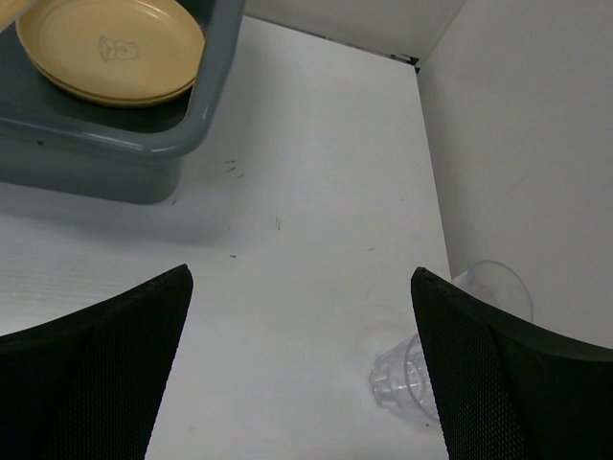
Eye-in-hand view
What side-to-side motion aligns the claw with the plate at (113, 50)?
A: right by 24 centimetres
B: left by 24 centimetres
B
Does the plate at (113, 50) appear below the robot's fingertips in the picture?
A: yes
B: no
B
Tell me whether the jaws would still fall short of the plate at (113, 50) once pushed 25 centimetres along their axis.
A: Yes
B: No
A
